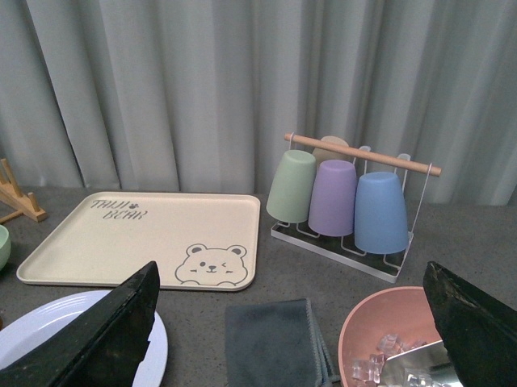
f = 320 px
For a student exercise: find the displacement, in the gripper frame, from the fingertips to the pink bowl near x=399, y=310. -> 15.3 centimetres to the right, 22.7 centimetres down and 17.8 centimetres forward in the gripper frame.
